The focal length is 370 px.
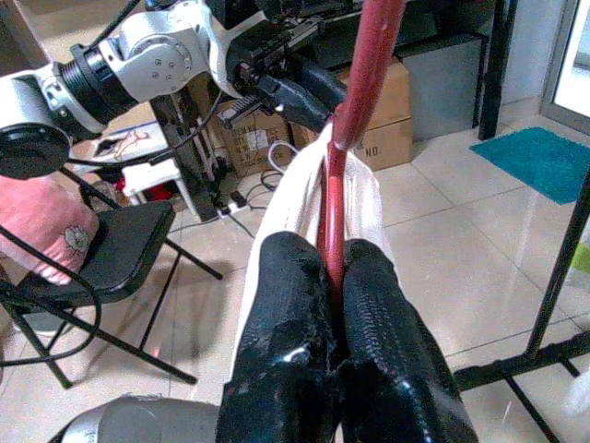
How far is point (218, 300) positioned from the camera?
1.19 meters

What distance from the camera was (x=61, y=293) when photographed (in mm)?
907

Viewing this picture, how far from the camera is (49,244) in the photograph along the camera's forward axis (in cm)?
90.4

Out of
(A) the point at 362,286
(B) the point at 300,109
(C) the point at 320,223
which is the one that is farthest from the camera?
(B) the point at 300,109

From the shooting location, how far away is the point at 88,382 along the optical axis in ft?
3.52

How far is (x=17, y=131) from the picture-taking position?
28.0cm

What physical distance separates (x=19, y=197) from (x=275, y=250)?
3.336 ft

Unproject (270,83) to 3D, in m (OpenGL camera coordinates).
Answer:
(-0.015, 0.092, -0.260)

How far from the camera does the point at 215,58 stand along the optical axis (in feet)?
0.91

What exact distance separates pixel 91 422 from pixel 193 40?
30.4cm

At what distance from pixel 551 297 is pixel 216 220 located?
3.942 ft

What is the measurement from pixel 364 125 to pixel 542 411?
1.00m

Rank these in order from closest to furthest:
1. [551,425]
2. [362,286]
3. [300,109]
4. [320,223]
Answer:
[362,286]
[320,223]
[300,109]
[551,425]

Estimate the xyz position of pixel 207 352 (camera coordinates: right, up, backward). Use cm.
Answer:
(-23.7, -38.6, -105.5)

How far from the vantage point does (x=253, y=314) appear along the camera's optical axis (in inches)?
2.58

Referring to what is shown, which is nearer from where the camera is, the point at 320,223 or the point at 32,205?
the point at 320,223

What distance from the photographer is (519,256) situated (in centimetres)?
104.5

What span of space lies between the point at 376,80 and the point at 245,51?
216 millimetres

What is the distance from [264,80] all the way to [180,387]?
0.96 m

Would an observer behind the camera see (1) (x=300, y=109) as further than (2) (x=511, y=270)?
No

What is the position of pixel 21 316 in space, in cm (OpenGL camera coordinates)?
(-67.6, -25.2, -93.8)

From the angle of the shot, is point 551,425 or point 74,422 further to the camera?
point 551,425

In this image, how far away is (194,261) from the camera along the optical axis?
1.24 m
